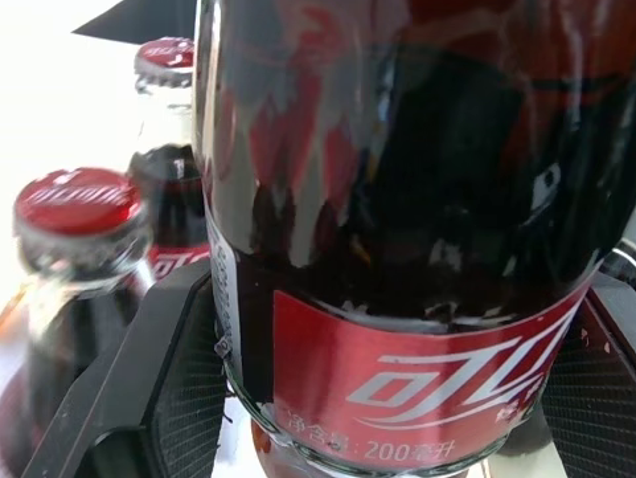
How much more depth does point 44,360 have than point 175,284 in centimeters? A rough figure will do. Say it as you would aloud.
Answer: five centimetres
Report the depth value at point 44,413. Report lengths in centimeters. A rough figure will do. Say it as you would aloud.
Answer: fourteen centimetres
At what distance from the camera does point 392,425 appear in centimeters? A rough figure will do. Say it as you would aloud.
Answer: seven centimetres
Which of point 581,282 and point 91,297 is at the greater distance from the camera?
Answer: point 91,297
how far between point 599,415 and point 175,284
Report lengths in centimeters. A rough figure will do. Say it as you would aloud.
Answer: six centimetres
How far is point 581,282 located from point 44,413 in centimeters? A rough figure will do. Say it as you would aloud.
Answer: fourteen centimetres
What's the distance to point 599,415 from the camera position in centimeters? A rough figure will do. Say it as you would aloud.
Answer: seven centimetres
